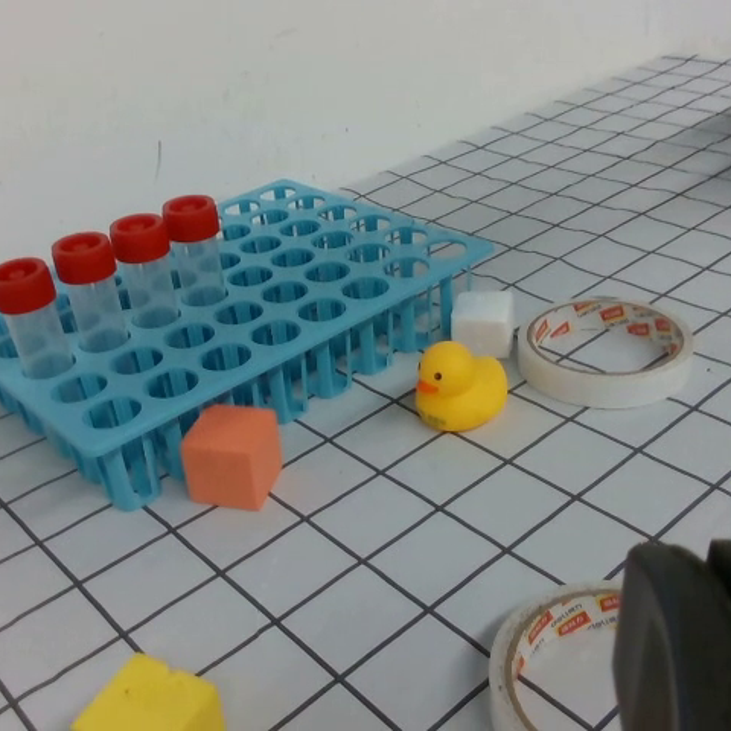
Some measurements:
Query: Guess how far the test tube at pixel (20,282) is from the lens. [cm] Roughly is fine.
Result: Around 45 cm.
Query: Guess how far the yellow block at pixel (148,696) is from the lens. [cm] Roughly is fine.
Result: Around 31 cm.
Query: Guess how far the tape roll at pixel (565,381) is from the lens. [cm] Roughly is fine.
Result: Around 49 cm.
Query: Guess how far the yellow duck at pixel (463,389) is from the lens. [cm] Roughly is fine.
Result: Around 47 cm.
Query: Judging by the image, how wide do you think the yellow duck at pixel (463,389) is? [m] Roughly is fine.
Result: Around 0.05 m.
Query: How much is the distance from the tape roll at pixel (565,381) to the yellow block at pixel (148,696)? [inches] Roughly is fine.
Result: Around 11 in.
